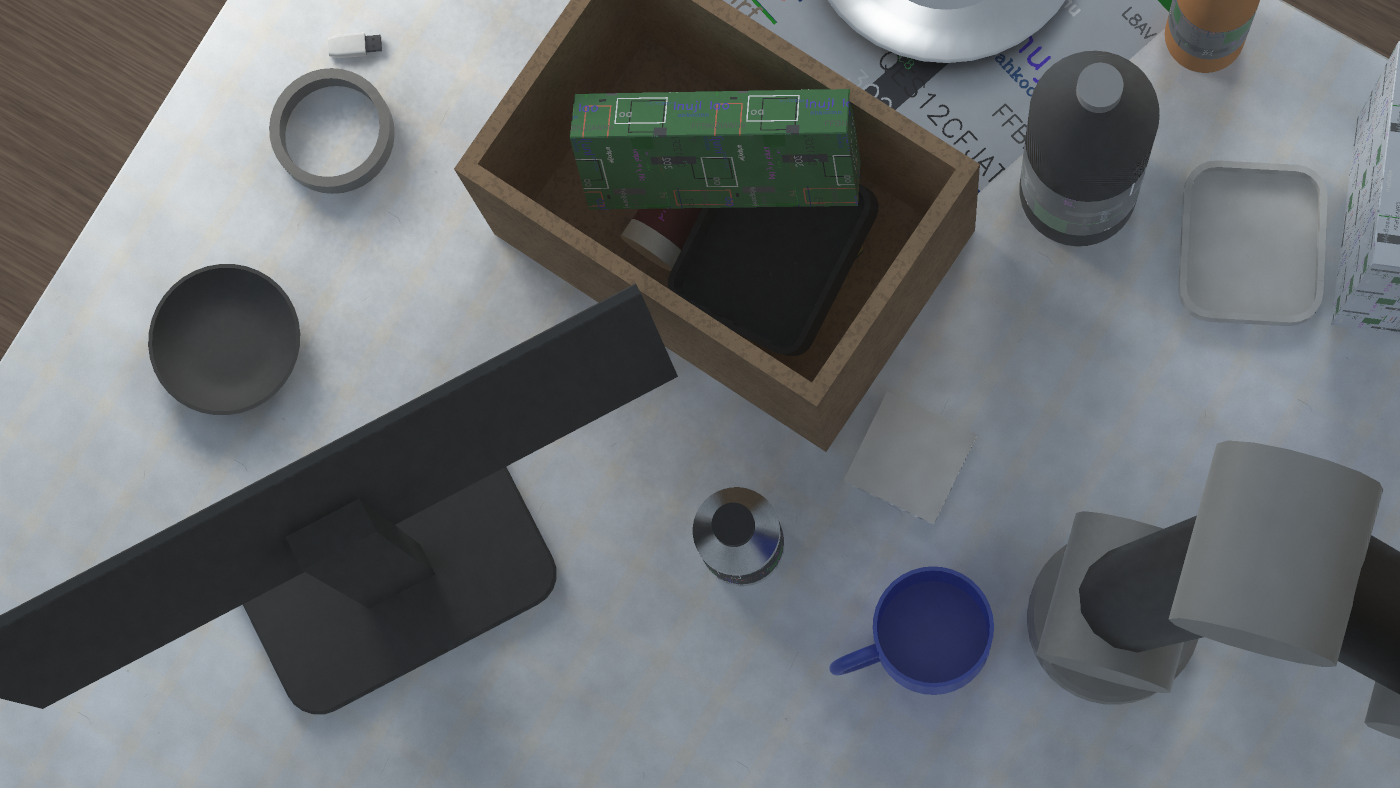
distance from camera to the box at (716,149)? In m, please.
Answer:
2.29
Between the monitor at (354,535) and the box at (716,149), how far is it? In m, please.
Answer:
0.37
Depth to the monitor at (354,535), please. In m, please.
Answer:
2.20
